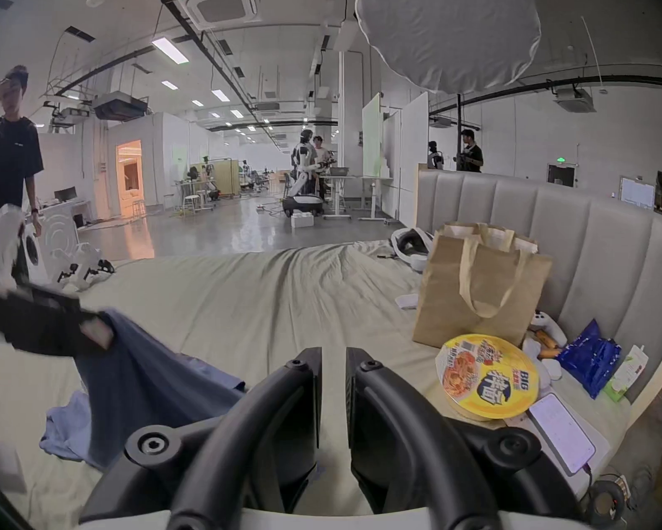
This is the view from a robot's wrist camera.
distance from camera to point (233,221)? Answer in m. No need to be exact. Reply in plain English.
4.16 m from the camera.

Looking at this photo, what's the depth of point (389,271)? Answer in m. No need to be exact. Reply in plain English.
Its depth is about 0.81 m.

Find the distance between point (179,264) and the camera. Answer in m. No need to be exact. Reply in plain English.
It's about 0.88 m away.

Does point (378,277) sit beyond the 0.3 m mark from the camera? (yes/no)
Yes

